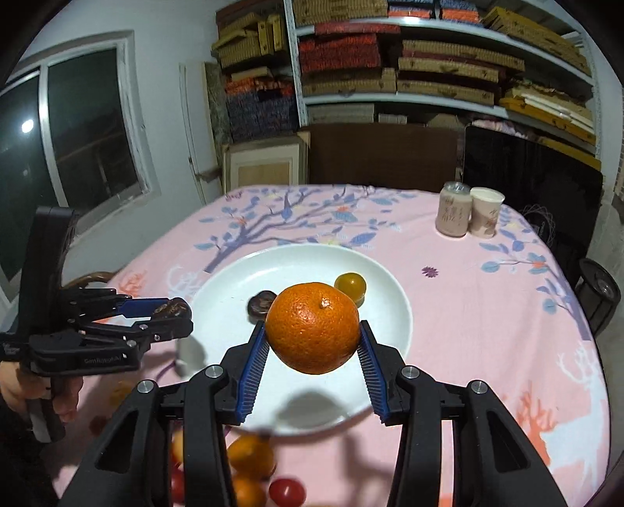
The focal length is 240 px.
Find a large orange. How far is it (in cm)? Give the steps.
Position in the image: (312, 321)
Edges: (265, 328), (359, 328)
Size in the image = 359 - 265 = 94 px
Physical size ≈ 4.3 cm
Depth = focal length · physical size / size in the image = 240 · 4.3 / 94 = 11.0 cm
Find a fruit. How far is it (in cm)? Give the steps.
Position in the image: (351, 284)
Edges: (340, 275), (364, 295)
Size in the image = √((364 - 340)² + (295 - 275)²) = 31 px
Physical size ≈ 3.5 cm
Depth = focal length · physical size / size in the image = 240 · 3.5 / 31 = 27.1 cm
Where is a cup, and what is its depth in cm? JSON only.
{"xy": [486, 199], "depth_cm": 33.9}
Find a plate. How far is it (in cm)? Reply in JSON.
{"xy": [293, 402], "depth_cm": 19.2}
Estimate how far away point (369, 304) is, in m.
0.28
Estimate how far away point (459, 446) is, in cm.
4.9
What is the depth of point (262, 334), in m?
0.11
